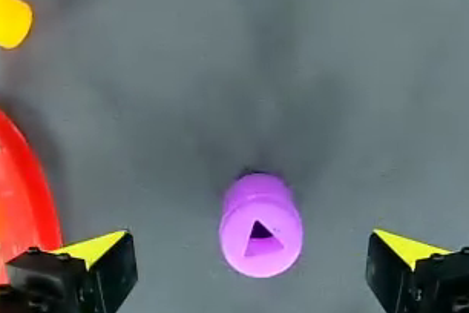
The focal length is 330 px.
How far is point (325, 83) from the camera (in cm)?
16.6
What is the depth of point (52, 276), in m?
0.058
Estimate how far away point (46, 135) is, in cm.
16.3
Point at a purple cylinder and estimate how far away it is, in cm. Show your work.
Position in the image: (261, 232)
Endpoints: (219, 225), (302, 225)
Apparent span = 302 - 219 = 83 px
Physical span ≈ 3.1 cm
Distance from the camera = focal length · physical span / apparent span = 330 · 3.1 / 83 = 12.3 cm
